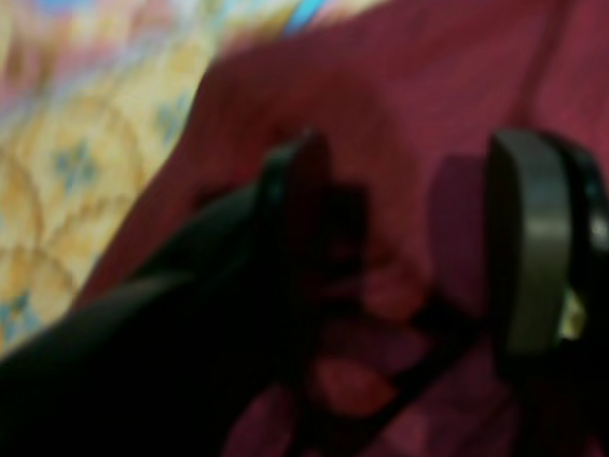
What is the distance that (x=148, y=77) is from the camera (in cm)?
16.6

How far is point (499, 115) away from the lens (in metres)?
0.141

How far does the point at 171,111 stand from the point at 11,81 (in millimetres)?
44

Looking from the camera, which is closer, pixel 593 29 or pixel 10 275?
pixel 593 29

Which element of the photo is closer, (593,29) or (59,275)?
(593,29)

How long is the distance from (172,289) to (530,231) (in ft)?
0.166

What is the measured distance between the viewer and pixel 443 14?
147mm

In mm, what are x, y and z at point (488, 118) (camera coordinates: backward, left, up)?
(-141, -46, 28)

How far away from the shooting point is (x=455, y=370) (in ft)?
0.449

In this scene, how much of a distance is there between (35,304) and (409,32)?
11.9 centimetres

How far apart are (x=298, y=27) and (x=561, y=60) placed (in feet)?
0.229

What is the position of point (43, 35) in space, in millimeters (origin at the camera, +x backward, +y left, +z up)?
(-173, 68, 52)

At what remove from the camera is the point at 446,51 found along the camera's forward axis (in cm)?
14.4

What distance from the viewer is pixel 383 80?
147 millimetres

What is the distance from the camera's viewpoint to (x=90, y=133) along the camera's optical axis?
16.8cm

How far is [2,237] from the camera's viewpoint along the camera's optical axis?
17.2cm

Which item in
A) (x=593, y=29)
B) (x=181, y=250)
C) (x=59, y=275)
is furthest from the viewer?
(x=59, y=275)

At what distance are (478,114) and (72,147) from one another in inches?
4.19

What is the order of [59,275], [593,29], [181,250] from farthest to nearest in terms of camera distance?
[59,275], [593,29], [181,250]

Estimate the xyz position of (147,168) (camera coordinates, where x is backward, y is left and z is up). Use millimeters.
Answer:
(-164, 39, 16)

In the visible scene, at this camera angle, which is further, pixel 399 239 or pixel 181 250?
pixel 399 239

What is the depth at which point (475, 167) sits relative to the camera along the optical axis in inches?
5.49
